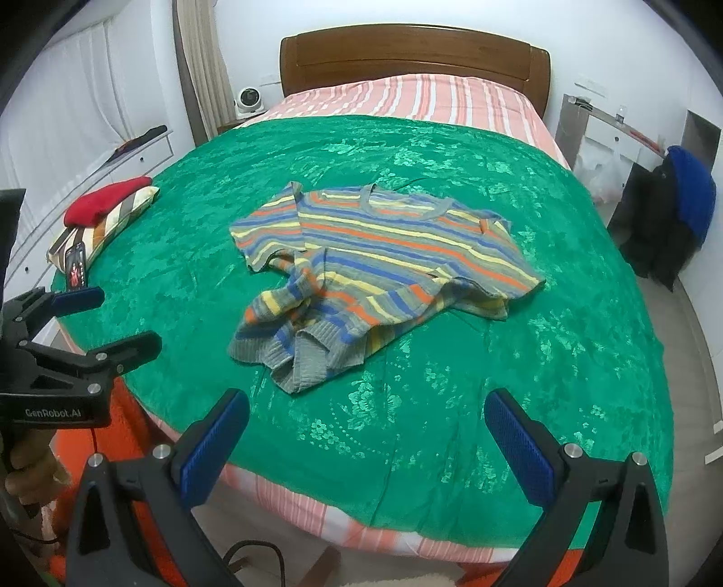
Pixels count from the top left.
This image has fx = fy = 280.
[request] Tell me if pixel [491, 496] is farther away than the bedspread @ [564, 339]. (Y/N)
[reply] N
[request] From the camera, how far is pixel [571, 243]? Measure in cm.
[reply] 39.7 cm
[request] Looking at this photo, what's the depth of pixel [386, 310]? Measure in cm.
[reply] 31.5 cm
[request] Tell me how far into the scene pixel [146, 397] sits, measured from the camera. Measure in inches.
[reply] 10.6 in
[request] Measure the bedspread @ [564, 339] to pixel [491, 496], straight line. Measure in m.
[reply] 0.209 m
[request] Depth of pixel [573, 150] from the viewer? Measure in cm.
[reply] 107.3 cm
